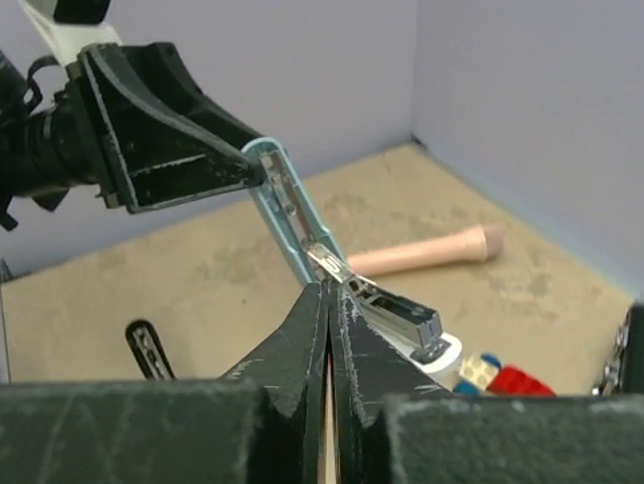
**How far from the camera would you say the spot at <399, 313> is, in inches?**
10.6 in

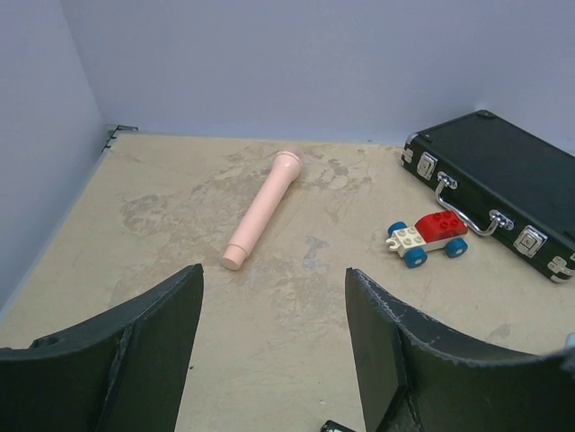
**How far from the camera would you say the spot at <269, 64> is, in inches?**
23.1 in

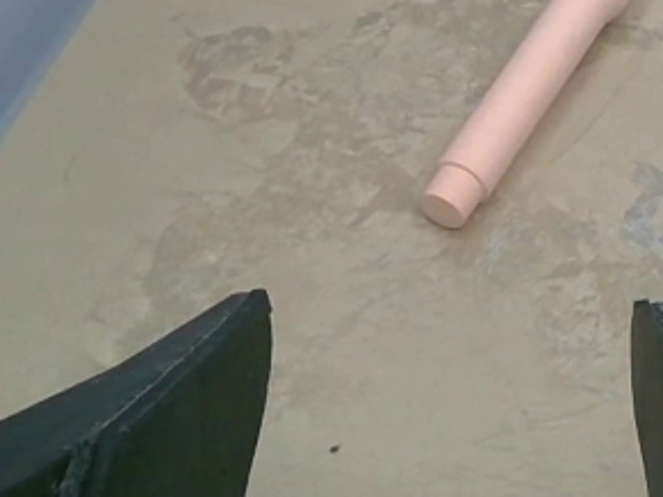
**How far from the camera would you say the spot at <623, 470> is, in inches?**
14.4 in

